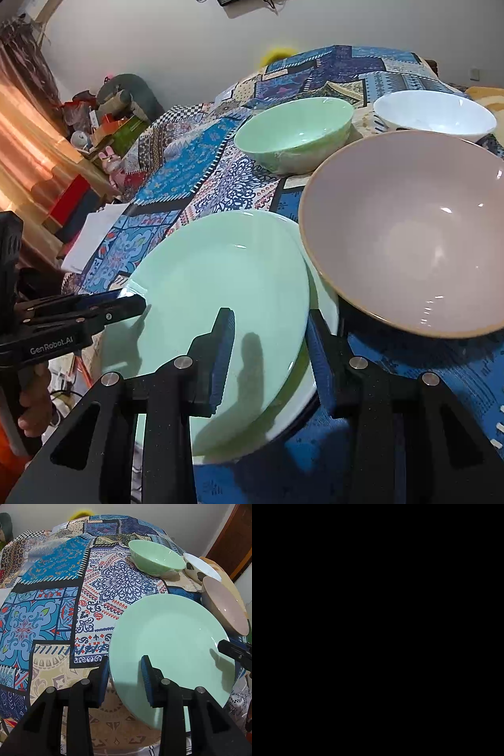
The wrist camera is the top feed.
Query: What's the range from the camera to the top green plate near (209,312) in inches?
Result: 5.9
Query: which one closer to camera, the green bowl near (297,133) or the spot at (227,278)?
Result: spot at (227,278)
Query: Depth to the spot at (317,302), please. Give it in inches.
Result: 4.7
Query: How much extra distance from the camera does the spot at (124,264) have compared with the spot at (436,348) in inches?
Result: 9.4
